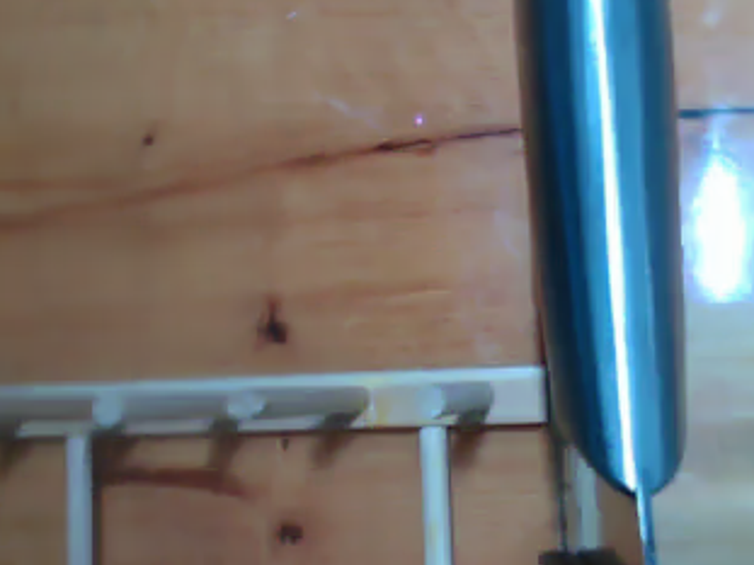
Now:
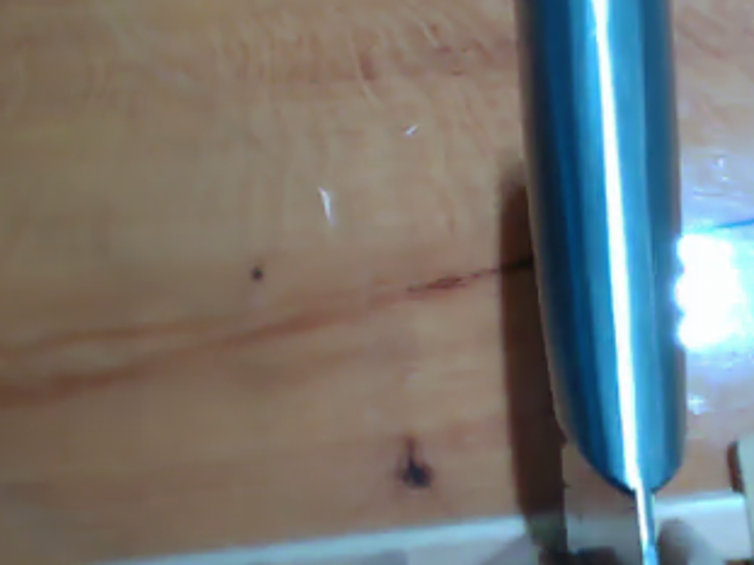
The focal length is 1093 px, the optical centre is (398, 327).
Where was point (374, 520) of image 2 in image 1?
[235, 368]
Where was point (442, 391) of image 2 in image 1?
[303, 258]
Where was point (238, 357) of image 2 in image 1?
[128, 215]
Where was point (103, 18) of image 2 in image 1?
out of view
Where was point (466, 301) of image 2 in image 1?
[333, 178]
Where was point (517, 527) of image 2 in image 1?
[358, 382]
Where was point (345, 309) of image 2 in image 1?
[224, 177]
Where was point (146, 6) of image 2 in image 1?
out of view
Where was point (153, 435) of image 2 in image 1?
[50, 280]
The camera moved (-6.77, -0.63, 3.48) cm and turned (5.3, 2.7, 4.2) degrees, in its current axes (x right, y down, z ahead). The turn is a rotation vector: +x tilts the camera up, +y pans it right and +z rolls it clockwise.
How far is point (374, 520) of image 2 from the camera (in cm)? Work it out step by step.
Match in image 1: (235, 368)
Lens distortion: small
Without the rotation = (235, 368) rotated by (-5.3, -2.7, -4.2) degrees = (188, 485)
Parallax in x = 188 - 374 = -186 px
Pixels from centre = 188 - 398 = -210 px
Depth = (focal length × move right - pixels from centre × move ahead) / parallax = (1093 × (-6.77) - (-210) × 3.48) / (-186) = (-7399.61 - (-730.8)) / (-186) = -6668.81 / (-186) = 35.9 cm
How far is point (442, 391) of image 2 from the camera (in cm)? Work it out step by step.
Match in image 1: (303, 258)
Lens distortion: small
Without the rotation = (303, 258) rotated by (-5.3, -2.7, -4.2) degrees = (250, 368)
Parallax in x = 250 - 442 = -192 px
Pixels from centre = 250 - 398 = -148 px
Depth = (focal length × move right - pixels from centre × move ahead) / parallax = (1093 × (-6.77) - (-148) × 3.48) / (-192) = (-7399.61 - (-515.04)) / (-192) = -6884.57 / (-192) = 35.9 cm
